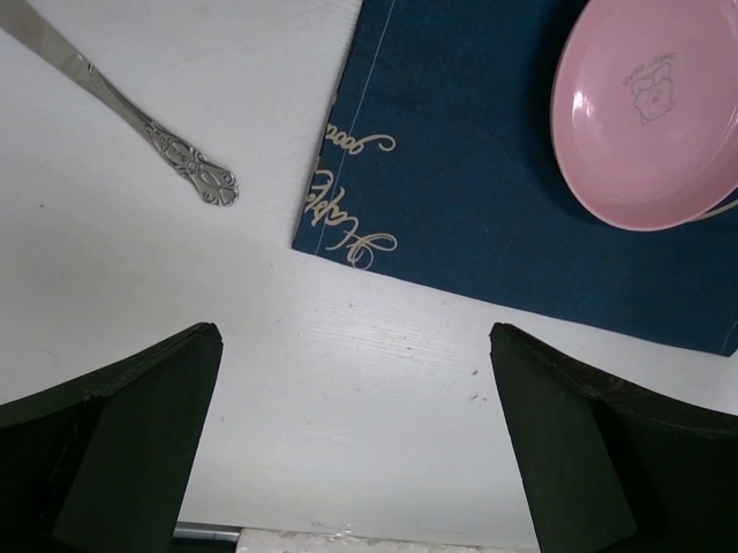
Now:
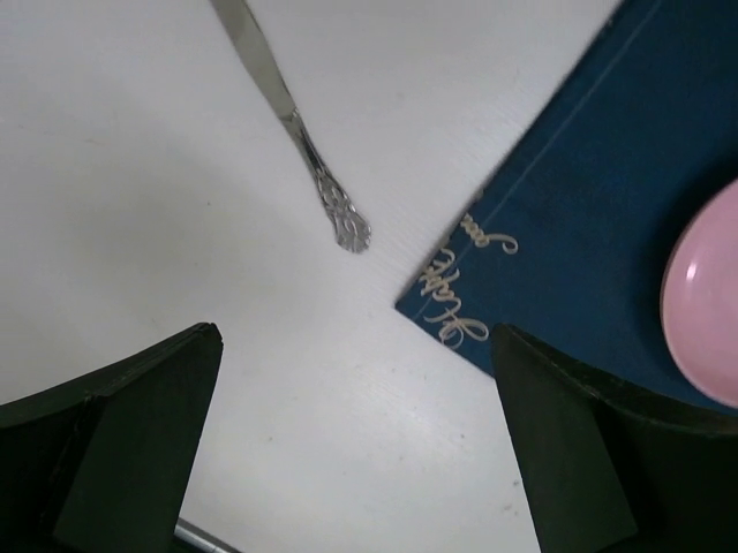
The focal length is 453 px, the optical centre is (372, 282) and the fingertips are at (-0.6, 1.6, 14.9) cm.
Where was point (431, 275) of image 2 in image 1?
[316, 202]
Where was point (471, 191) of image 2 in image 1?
[325, 98]
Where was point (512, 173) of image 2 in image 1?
[361, 63]
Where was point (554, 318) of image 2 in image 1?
[456, 203]
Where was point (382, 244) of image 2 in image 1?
[252, 186]
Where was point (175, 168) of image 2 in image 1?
out of view
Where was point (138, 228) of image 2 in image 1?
out of view
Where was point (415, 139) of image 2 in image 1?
[242, 59]
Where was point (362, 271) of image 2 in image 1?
[243, 221]
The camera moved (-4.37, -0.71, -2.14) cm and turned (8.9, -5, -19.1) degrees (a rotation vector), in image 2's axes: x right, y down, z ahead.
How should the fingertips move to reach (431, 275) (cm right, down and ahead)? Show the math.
In image 1: (316, 202)
Lens distortion: small
Without the rotation = (316, 202) rotated by (-8.9, 5, 19.1) degrees = (373, 265)
Disparity in x = 373 - 431 = -58 px
Pixels from centre = 373 - 372 = 1 px
Depth = (focal length * move right - pixels from centre * move ahead) / disparity = (453 * (-4.37) - 1 * (-2.14)) / (-58) = (-1979.61 - (-2.14)) / (-58) = -1977.47 / (-58) = 34.1 cm
Right of the camera = (x - centre x) * depth / focal length = (431 - 372) * 34.1 / 453 = 4.4 cm
Down from the camera = (y - centre y) * depth / focal length = (275 - 282) * 34.1 / 453 = -0.5 cm
Offset = (right, down, depth) - fingertips = (4.4, -0.5, 34.1) - (-0.6, 1.6, 14.9) = (5.0, -2.1, 19.2) cm
Between the fingers? no
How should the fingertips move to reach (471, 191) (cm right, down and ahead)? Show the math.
In image 1: (325, 98)
Lens distortion: small
Without the rotation = (325, 98) rotated by (-8.9, 5, 19.1) degrees = (414, 176)
Disparity in x = 414 - 471 = -57 px
Pixels from centre = 414 - 372 = 42 px
Depth = (focal length * move right - pixels from centre * move ahead) / disparity = (453 * (-4.37) - 42 * (-2.14)) / (-57) = (-1979.61 - (-89.88)) / (-57) = -1889.73 / (-57) = 33.2 cm
Right of the camera = (x - centre x) * depth / focal length = (471 - 372) * 33.2 / 453 = 7.3 cm
Down from the camera = (y - centre y) * depth / focal length = (191 - 282) * 33.2 / 453 = -6.7 cm
Offset = (right, down, depth) - fingertips = (7.3, -6.7, 33.2) - (-0.6, 1.6, 14.9) = (7.9, -8.3, 18.3) cm
Between the fingers? no
